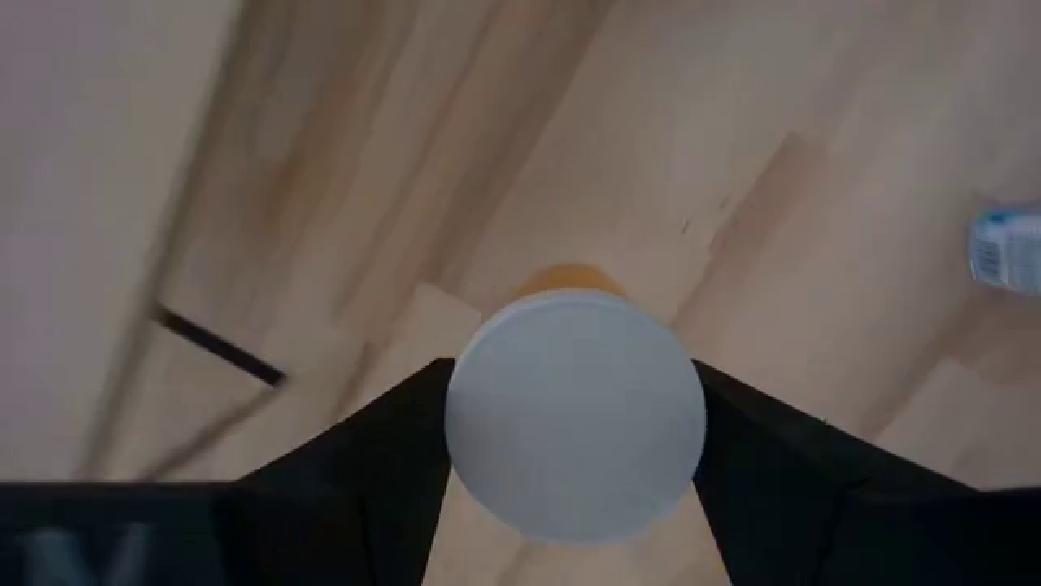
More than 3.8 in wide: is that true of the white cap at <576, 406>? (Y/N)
N
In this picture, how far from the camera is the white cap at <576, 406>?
About 3.4 in
